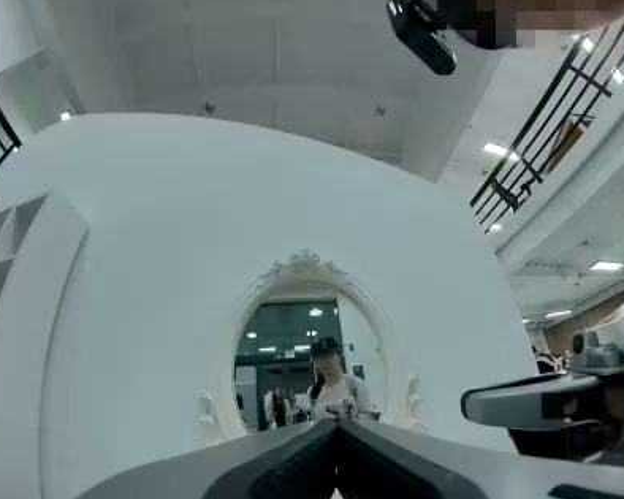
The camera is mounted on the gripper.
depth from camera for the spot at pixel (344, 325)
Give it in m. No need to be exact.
0.7
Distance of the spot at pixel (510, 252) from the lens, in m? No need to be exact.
2.4
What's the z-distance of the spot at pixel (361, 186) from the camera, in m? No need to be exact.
1.1
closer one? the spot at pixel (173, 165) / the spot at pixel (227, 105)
spot at pixel (173, 165)
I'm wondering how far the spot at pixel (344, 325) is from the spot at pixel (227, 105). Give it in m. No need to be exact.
4.4
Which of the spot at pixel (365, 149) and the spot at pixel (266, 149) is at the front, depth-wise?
spot at pixel (266, 149)
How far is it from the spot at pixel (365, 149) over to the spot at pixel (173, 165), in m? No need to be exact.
4.1
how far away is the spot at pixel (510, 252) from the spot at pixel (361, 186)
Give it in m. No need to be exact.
2.5
